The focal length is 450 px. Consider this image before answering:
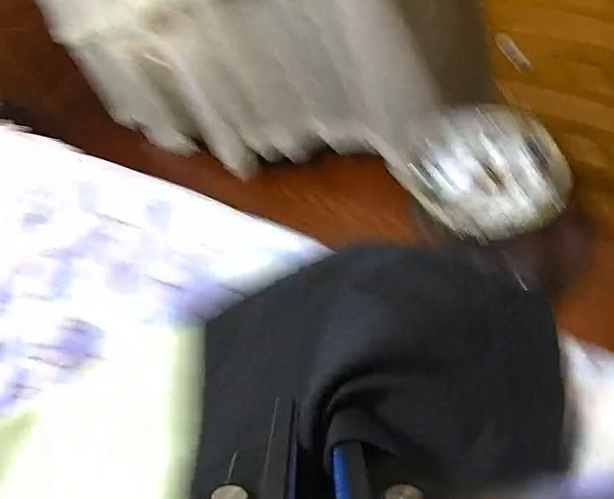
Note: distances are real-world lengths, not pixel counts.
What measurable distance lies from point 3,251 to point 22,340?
0.174 m

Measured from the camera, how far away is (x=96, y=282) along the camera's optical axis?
11.84 inches

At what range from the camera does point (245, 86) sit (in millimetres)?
988

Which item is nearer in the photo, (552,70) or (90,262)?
(90,262)

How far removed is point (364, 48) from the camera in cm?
70.9

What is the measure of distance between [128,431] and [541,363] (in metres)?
0.198

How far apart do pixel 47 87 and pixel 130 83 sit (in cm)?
145.9

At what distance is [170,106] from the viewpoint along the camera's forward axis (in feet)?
4.065

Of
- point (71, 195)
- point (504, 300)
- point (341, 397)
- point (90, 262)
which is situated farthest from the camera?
point (71, 195)

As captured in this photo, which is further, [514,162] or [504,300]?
[514,162]

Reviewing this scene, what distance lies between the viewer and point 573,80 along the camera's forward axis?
1.958 feet

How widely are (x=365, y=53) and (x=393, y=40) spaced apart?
6.1 cm

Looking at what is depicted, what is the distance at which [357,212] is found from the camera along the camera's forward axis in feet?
3.176

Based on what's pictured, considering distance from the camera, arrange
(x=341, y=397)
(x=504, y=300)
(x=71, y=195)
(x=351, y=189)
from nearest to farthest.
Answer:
(x=341, y=397) < (x=504, y=300) < (x=71, y=195) < (x=351, y=189)

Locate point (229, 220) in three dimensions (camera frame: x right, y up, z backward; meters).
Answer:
(-0.050, 0.019, -0.283)

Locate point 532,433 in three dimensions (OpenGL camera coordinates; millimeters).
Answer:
(78, -61, -128)

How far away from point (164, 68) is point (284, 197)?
19.37 inches

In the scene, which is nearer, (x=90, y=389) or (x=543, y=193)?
(x=90, y=389)

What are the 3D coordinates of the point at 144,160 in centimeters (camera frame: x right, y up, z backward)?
(-58.3, 33.1, -151.1)

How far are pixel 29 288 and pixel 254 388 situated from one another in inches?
11.03

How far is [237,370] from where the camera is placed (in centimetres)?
19.6

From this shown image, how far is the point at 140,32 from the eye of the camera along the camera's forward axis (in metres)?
1.025

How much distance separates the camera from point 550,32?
564mm
